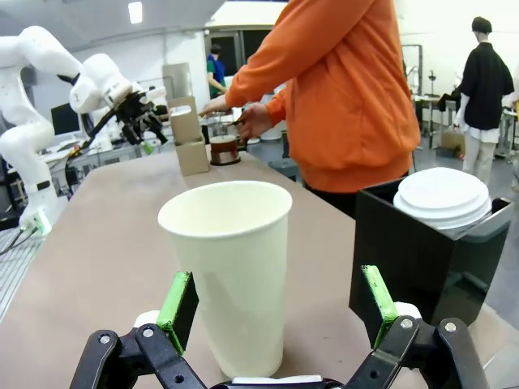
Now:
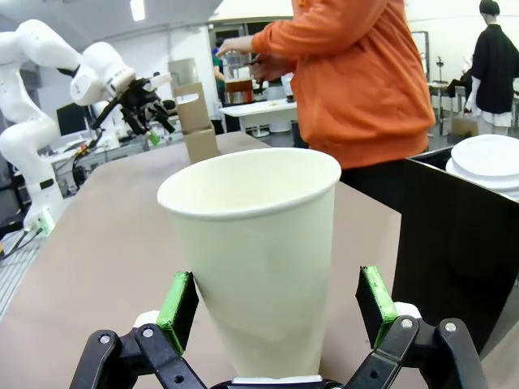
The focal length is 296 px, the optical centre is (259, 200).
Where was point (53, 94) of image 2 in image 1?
[49, 93]
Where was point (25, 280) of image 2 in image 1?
[27, 278]
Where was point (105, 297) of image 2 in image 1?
[103, 295]
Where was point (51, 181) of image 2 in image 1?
[47, 182]
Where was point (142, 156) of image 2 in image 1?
[135, 162]
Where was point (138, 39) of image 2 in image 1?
[134, 41]
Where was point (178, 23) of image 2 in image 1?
[174, 27]
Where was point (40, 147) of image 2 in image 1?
[38, 149]
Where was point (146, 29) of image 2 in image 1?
[142, 32]
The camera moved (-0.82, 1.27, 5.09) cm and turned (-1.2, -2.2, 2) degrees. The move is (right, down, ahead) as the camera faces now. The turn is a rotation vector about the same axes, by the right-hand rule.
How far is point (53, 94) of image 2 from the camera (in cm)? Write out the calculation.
Match in image 1: (49, 93)
Lens distortion: too large to triangulate
Depth by eye: about 479.9 cm
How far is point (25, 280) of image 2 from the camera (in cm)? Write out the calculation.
Match in image 1: (27, 278)
Lens distortion: too large to triangulate
Depth by eye: about 36.1 cm
